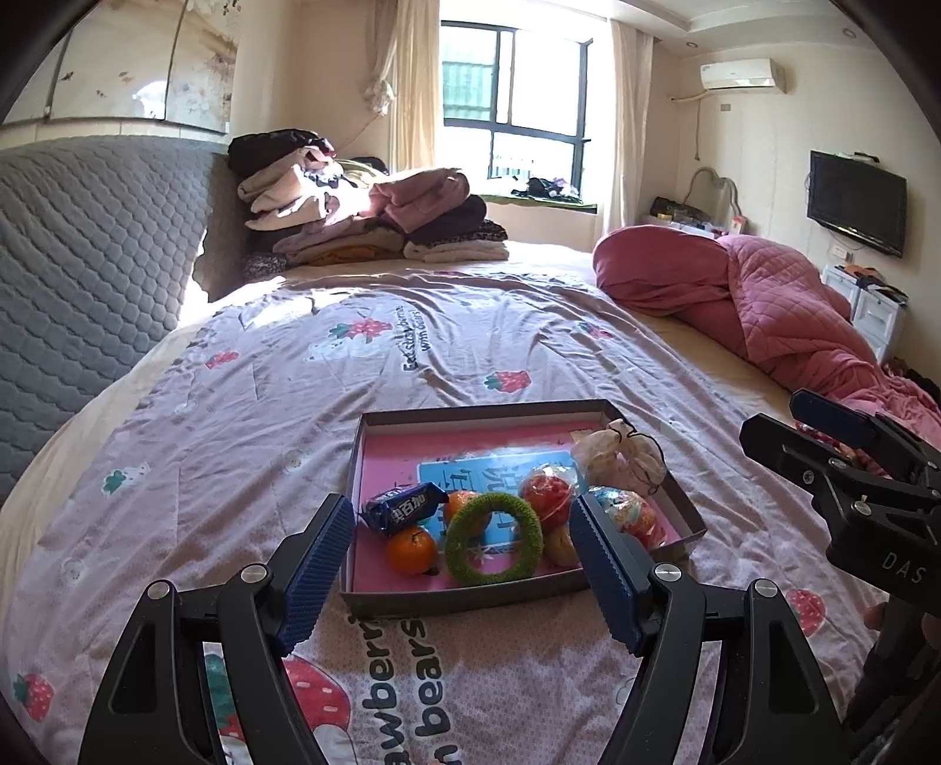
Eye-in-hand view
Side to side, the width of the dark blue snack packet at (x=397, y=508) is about 3.1 cm.
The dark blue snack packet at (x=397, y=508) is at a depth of 26.1 cm.
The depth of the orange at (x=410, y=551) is 25.0 cm.
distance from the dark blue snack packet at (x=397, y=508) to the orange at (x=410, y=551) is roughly 3.3 cm
